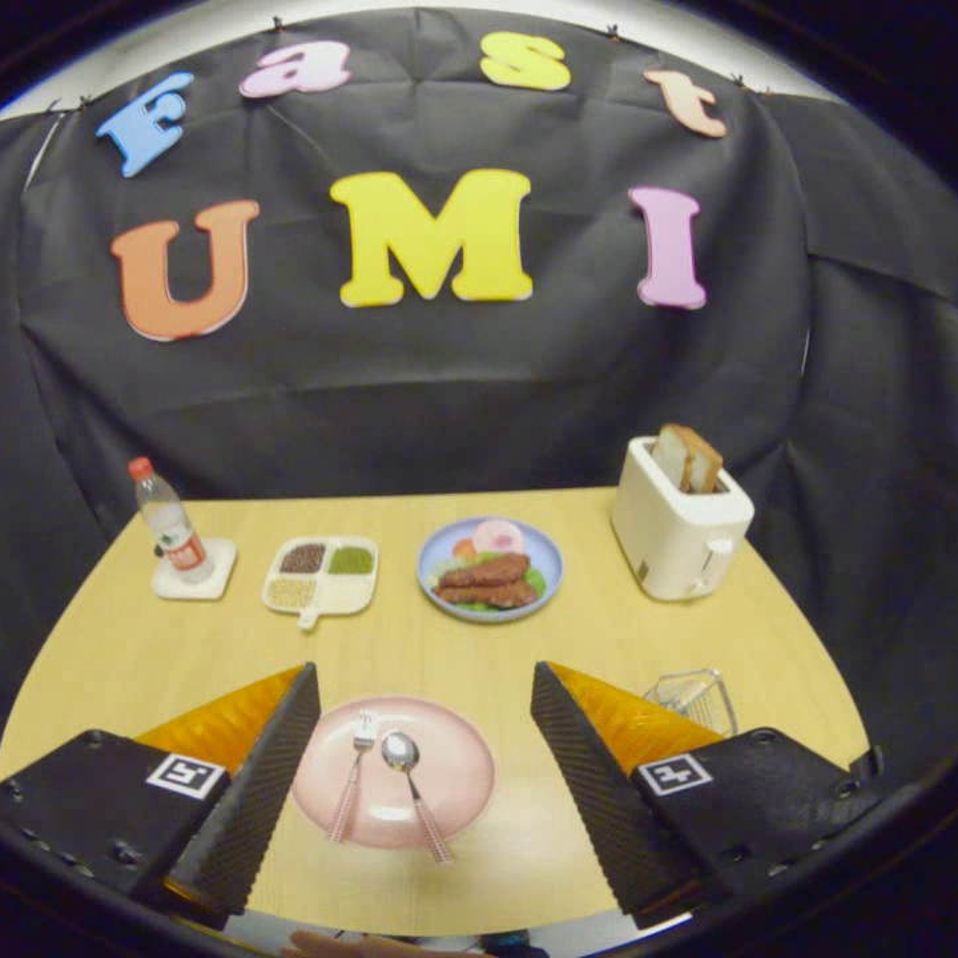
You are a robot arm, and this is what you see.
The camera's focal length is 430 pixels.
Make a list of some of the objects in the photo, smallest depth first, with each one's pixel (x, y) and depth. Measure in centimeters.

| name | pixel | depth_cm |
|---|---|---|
| pink plate | [454, 773] | 32.9 |
| silver spoon | [399, 752] | 35.3 |
| white toaster | [677, 546] | 46.6 |
| plastic bottle | [159, 504] | 48.4 |
| bread slice | [685, 459] | 50.6 |
| cooked meat | [518, 594] | 52.1 |
| white divided dish | [314, 594] | 54.6 |
| colorful foam letter | [141, 252] | 54.8 |
| cooked meat | [504, 568] | 56.1 |
| colorful foam letter | [479, 218] | 61.3 |
| blue plate | [435, 552] | 62.4 |
| colorful foam letter | [671, 281] | 67.4 |

